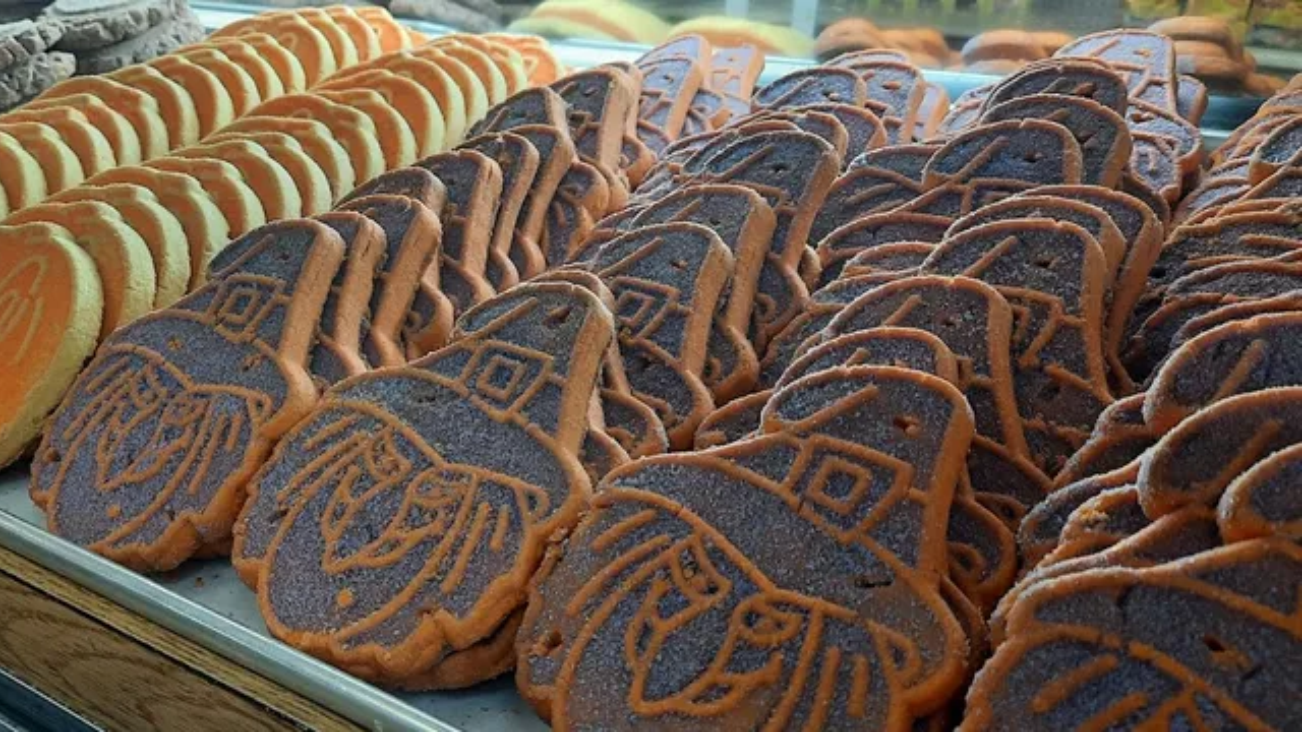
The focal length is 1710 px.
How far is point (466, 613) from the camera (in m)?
0.39
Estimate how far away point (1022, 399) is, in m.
0.40
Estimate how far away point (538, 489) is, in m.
0.40
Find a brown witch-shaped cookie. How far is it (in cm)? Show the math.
Position in the image: (430, 491)
Edges: (291, 641), (601, 303)
Apparent span = sqrt((601 - 291)**2 + (641 - 303)**2) = 459 px
Real span ~ 11.0 cm
Distance from the camera = focal length * real span / apparent span = 1710 * 11.0 / 459 = 41.0 cm
